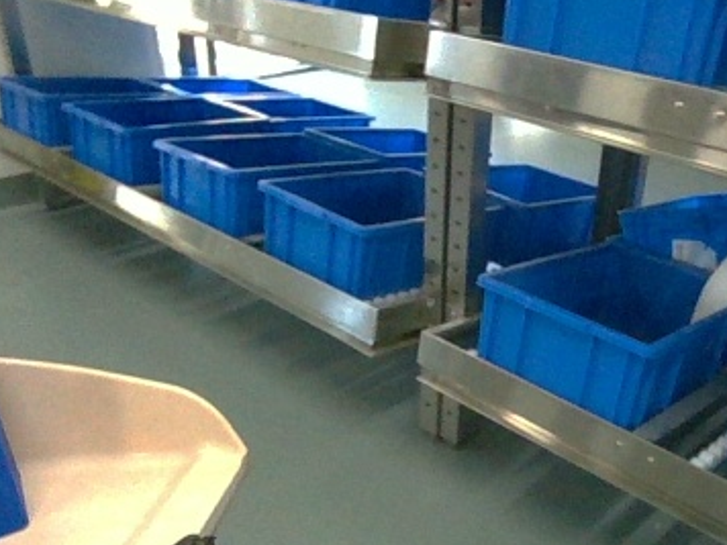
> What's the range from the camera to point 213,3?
1.77 metres
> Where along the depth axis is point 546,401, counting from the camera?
1.38 metres
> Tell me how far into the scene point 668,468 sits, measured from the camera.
1.22 metres
